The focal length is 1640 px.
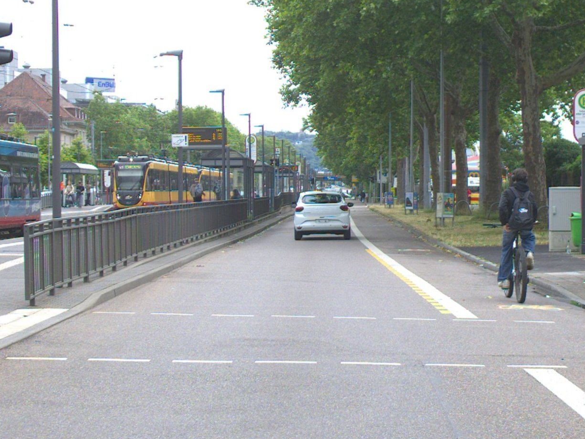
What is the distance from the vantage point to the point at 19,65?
16.3 meters

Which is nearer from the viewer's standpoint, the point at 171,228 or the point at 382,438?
the point at 382,438

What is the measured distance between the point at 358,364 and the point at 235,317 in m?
5.08

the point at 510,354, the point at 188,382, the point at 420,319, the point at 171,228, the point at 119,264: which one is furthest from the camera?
the point at 171,228

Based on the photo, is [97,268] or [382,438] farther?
[97,268]

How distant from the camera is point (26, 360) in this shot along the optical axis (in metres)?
13.7

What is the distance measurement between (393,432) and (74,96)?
42.3 ft

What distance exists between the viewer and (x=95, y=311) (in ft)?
61.1

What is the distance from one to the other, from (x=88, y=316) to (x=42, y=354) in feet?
13.2

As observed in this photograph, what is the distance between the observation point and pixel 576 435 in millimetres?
10012

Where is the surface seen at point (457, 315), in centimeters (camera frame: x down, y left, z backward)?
(114, -199, -1975)

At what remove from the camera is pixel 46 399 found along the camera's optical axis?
37.4 ft

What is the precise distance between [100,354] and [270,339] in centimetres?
230

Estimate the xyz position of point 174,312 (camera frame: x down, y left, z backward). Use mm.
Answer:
(1080, 1388, -19245)

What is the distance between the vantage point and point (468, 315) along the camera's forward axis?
19.6m

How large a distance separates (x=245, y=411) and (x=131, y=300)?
10129 millimetres

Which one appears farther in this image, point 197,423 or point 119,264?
point 119,264

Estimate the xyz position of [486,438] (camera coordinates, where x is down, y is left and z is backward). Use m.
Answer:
(1.31, -1.17, -9.90)

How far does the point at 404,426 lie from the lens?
10.4m

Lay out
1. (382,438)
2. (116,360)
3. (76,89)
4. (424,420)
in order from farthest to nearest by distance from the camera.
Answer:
(76,89) → (116,360) → (424,420) → (382,438)

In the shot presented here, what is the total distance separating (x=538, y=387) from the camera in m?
12.4

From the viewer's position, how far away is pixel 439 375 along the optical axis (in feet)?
42.4

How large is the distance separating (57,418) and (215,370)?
2.90m
